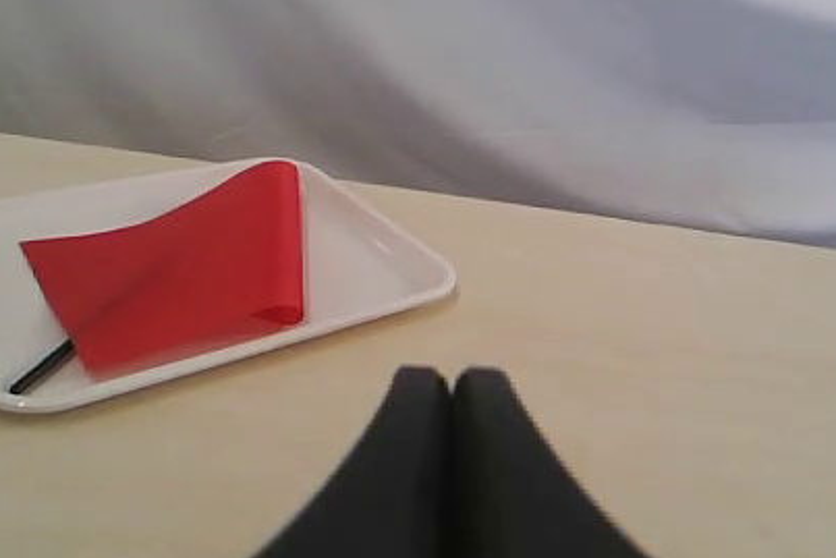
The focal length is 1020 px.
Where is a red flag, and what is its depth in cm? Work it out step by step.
Position in the image: (189, 281)
Edge pixels: (58, 317), (302, 236)
Span in pixels = sqrt((302 - 58)**2 + (317 - 236)**2) = 257 px
Physical span ~ 13.3 cm
Depth = focal length * physical span / span in pixels = 1020 * 13.3 / 257 = 52.8 cm
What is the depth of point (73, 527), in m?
0.39
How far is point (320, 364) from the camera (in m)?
0.51
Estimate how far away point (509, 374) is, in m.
0.52
